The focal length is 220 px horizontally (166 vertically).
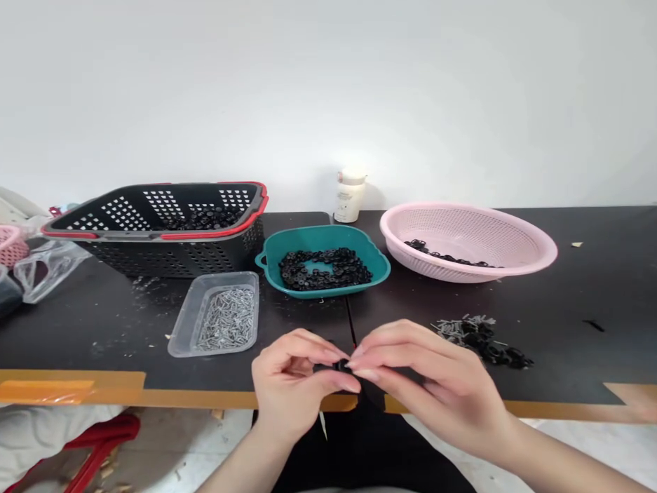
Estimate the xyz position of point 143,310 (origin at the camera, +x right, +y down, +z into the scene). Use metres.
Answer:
(-0.344, 0.159, 0.371)

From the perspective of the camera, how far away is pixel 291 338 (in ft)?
0.572

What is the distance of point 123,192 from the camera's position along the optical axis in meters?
0.447

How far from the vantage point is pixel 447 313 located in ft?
1.655

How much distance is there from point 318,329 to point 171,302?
11.47 inches

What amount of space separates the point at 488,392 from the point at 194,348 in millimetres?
339

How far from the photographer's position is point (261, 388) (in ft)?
0.573

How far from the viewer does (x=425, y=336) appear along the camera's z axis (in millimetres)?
174

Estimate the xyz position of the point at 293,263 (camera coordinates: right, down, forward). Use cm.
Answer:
(-7.7, 5.1, 48.3)

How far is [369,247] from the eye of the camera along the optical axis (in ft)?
1.481

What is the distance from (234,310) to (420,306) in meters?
0.375

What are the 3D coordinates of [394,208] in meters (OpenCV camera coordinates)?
(0.146, -0.114, 0.539)

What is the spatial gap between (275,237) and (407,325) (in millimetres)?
356

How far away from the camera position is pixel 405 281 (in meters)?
0.489

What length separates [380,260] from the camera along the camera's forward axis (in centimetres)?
41.1

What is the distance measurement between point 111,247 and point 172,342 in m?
0.250

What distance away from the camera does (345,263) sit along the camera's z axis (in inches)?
18.48

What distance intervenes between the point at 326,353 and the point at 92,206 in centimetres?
55.8
